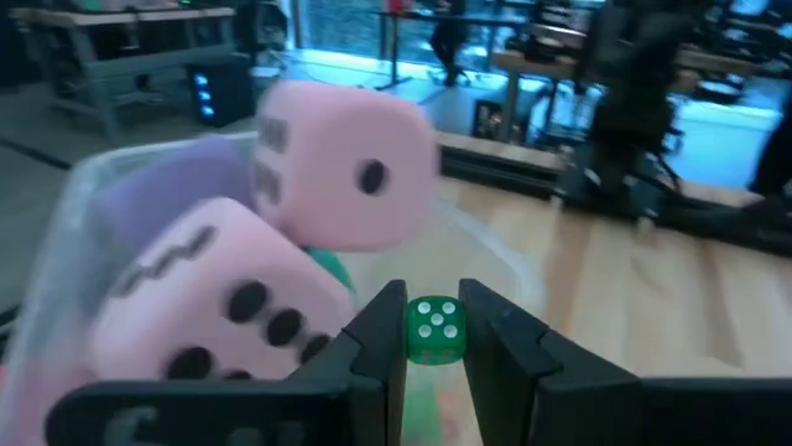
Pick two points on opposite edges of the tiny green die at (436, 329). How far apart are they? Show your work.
Real size ~ 1.6 cm
Opposite edges: (436, 296), (436, 364)
Apparent size = 364 - 296 = 68 px
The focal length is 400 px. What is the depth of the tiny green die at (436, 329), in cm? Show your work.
Depth = focal length * real size / apparent size = 400 * 1.6 / 68 = 9.4 cm
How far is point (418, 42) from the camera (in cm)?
438.1
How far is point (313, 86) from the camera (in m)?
0.190
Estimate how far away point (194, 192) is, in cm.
22.7
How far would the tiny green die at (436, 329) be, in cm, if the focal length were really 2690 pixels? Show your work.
Depth = focal length * real size / apparent size = 2690 * 1.6 / 68 = 63.3 cm
